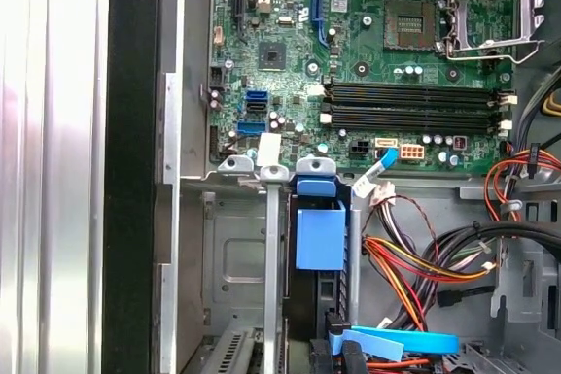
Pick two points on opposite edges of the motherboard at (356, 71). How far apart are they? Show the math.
Real size ≈ 24.4 cm
Edge pixels: (210, 70), (512, 73)
Apparent size = sqrt((512 - 210)^2 + (73 - 70)^2) = 302 px
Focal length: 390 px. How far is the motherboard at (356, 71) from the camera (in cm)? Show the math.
Depth = focal length * real size / apparent size = 390 * 24.4 / 302 = 31.5 cm
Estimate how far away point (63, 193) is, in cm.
31.5
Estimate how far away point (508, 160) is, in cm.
28.9
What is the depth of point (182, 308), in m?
0.242
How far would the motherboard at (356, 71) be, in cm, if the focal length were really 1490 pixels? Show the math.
Depth = focal length * real size / apparent size = 1490 * 24.4 / 302 = 120.4 cm
